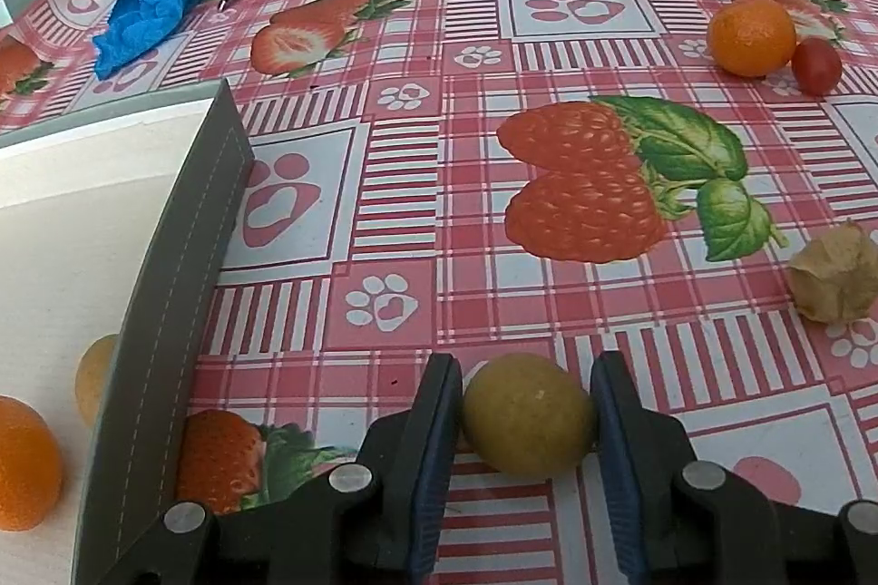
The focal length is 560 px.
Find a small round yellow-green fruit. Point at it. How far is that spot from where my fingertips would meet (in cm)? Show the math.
Where the fingertips would meet: pixel (521, 378), depth ≈ 13.1 cm
Small round yellow-green fruit: pixel (529, 418), depth ≈ 10.1 cm
Forward = object depth − fingertip depth = 10.1 − 13.1 = -3.0 cm
Right of the fingertips ≈ 0.1 cm
Down from the fingertips ≈ 0.0 cm
Distance = √(forward² + right² + down²) = √((-3.0)² + 0.1² + 0.0²) = 3.0 cm
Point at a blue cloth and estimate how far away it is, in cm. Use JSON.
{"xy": [151, 5], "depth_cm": 28.1}
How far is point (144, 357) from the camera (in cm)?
10.4
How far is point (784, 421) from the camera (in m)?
0.118
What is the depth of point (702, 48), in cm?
23.1
